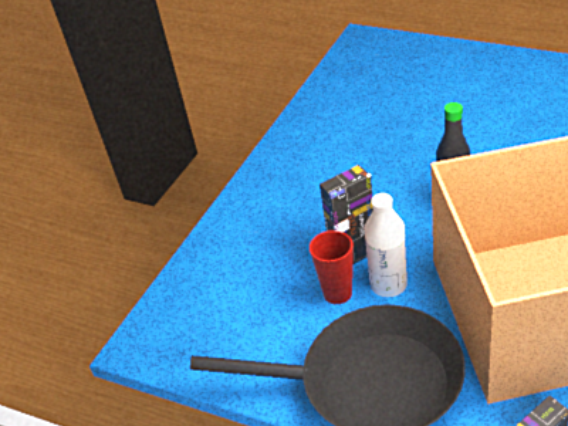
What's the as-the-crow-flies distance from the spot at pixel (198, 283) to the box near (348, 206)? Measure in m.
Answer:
0.31 m
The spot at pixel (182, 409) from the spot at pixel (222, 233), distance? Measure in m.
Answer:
0.76 m
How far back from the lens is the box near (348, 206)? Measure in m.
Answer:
1.33 m
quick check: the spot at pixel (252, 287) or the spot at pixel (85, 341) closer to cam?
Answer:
the spot at pixel (252, 287)
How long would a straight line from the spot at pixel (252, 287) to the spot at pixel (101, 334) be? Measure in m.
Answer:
1.05 m
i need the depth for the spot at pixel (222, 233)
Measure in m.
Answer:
1.52 m
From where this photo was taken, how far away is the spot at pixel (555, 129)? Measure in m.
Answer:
1.61 m
